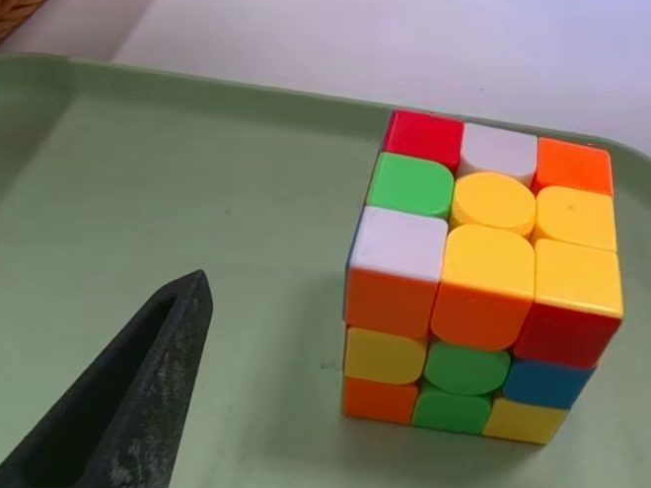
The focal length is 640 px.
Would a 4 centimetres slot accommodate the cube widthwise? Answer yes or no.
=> No
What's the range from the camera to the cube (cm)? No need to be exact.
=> Depth: 13 centimetres.
